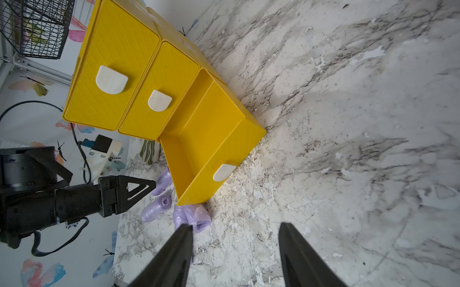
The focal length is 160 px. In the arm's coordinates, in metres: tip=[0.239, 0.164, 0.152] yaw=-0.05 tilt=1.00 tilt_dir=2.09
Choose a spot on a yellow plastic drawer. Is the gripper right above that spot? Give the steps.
Yellow plastic drawer: pixel (120, 44)
Going straight down, the gripper lands at: (308, 217)
Error right in the image ≈ -0.157 m
Error up in the image ≈ 0.205 m
Image right, in the arm's axes = (cos(yaw), sin(yaw)) = (cos(-0.05), sin(-0.05)) = (0.999, -0.050)
Image up, in the arm's axes = (-sin(yaw), cos(yaw)) = (0.050, 0.999)
Move = error right × image right + error up × image up = -0.157 × (0.999, -0.050) + 0.205 × (0.050, 0.999) = (-0.147, 0.213) m
New position = tip + move = (0.239, 0.164) + (-0.147, 0.213) = (0.092, 0.377) m
Distance to move = √((-0.147)² + 0.213²) = 0.259 m
Lined up (within 0.02 m)? 0.259 ≥ 0.02, so no
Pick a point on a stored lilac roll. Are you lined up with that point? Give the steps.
Stored lilac roll: pixel (160, 205)
Going straight down, the gripper lands at: (308, 217)
Error right in the image ≈ -0.322 m
Error up in the image ≈ 0.005 m
Image right, in the arm's axes = (cos(yaw), sin(yaw)) = (cos(-0.05), sin(-0.05)) = (0.999, -0.050)
Image up, in the arm's axes = (-sin(yaw), cos(yaw)) = (0.050, 0.999)
Move = error right × image right + error up × image up = -0.322 × (0.999, -0.050) + 0.005 × (0.050, 0.999) = (-0.321, 0.021) m
New position = tip + move = (0.239, 0.164) + (-0.321, 0.021) = (-0.082, 0.185) m
Distance to move = √((-0.321)² + 0.021²) = 0.322 m
Lined up (within 0.02 m)? 0.322 ≥ 0.02, so no
